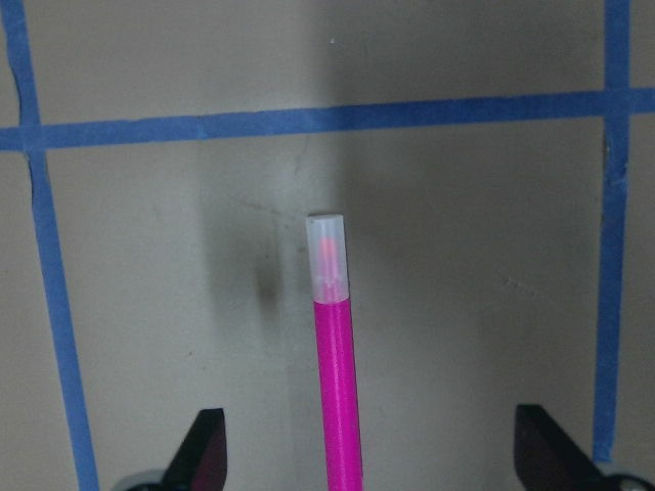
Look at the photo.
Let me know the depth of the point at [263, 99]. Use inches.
8 inches.
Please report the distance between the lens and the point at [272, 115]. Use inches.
8 inches.
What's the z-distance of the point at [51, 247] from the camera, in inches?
8 inches.
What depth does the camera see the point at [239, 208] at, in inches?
8 inches.
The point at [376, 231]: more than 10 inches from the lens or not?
Nope.
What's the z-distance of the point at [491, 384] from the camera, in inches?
8 inches.
